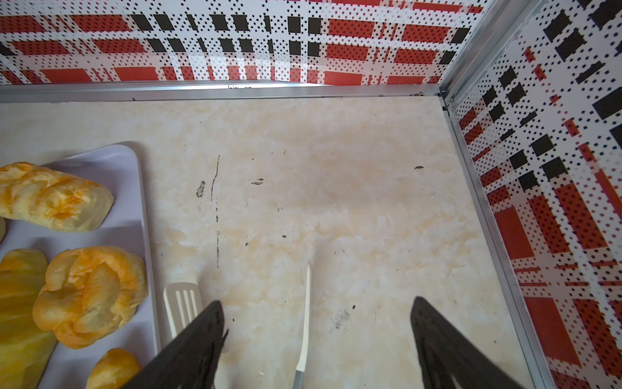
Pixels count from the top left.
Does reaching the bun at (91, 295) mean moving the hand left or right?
left
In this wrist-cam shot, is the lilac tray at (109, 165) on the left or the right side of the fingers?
left
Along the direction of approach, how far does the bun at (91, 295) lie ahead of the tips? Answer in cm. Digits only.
7.5
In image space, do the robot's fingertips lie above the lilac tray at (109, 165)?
no
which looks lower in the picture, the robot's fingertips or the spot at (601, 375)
the spot at (601, 375)
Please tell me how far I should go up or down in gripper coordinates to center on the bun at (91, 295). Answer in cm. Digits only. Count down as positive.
8.0
